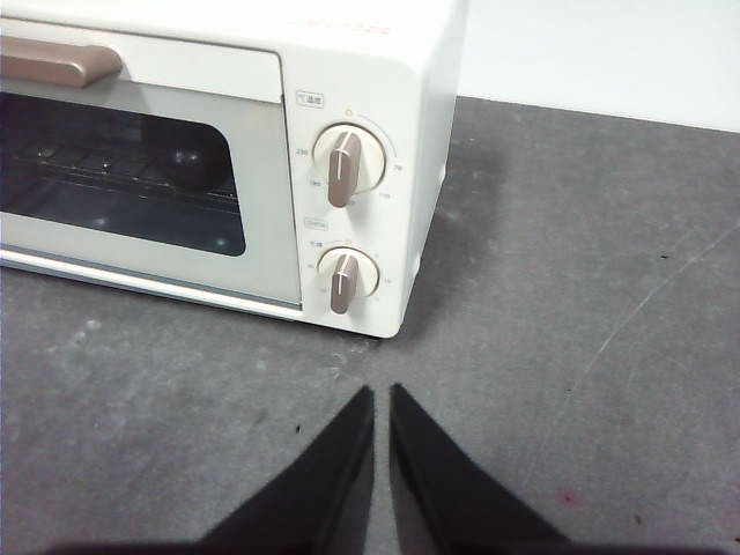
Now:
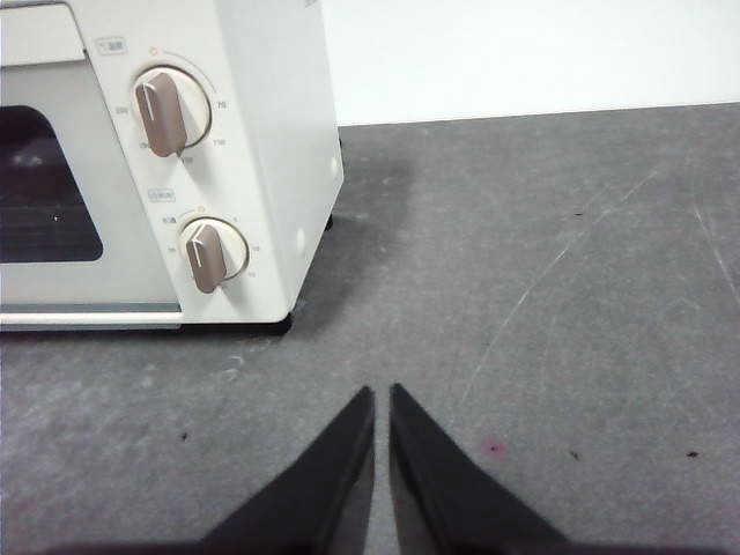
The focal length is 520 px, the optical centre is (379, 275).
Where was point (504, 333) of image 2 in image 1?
[584, 381]
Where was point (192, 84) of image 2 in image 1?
[376, 146]
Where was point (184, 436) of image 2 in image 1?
[297, 428]
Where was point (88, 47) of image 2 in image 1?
[286, 95]
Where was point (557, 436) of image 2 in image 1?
[625, 498]
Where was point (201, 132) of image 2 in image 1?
[371, 184]
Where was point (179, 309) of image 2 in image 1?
[300, 308]
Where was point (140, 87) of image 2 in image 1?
[336, 151]
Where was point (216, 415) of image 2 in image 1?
[325, 413]
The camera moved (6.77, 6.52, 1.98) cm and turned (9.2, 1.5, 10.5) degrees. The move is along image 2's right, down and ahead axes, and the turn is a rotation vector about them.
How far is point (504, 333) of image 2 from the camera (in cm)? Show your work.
In image 1: (584, 381)
Lens distortion: small
With the camera's turn undone = (584, 381) rotated by (-9.2, -1.5, -10.5) degrees = (601, 430)
Parallax in x = 601 - 504 = 97 px
Pixels from centre = 601 - 379 = 222 px
Depth = (focal length * move right - pixels from centre * move ahead) / parallax = (520 * 6.77 - 222 * 1.98) / 97 = (3520.4 - 439.56) / 97 = 3080.84 / 97 = 31.8 cm
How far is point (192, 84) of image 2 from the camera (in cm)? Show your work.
In image 1: (376, 146)
Lens distortion: small
With the camera's turn undone = (376, 146) rotated by (-9.2, -1.5, -10.5) degrees = (347, 235)
Parallax in x = 347 - 192 = 155 px
Pixels from centre = 347 - 379 = -32 px
Depth = (focal length * move right - pixels from centre * move ahead) / parallax = (520 * 6.77 - (-32) * 1.98) / 155 = (3520.4 - (-63.36)) / 155 = 3583.76 / 155 = 23.1 cm
